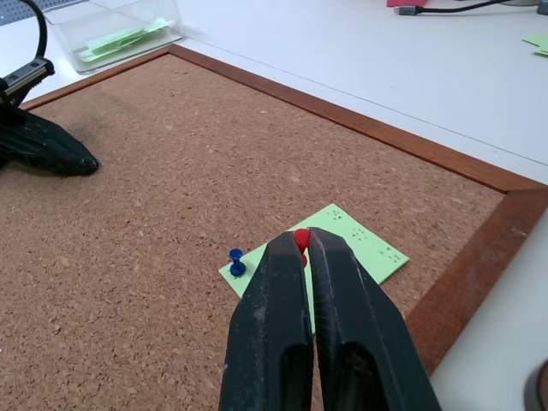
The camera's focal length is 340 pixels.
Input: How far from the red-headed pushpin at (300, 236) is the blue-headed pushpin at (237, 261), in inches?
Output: 2.6 inches
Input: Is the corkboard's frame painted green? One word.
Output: No
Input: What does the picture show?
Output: Black gripper fingers hold a red pushpin over a green note on a wood-framed corkboard, with a blue pushpin beside them.
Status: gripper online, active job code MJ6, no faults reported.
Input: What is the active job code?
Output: The active job code is MJ6.
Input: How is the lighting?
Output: Bright and fairly even
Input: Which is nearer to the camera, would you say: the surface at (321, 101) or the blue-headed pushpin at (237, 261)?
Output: the blue-headed pushpin at (237, 261)
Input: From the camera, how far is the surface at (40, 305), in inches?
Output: 6.3 inches
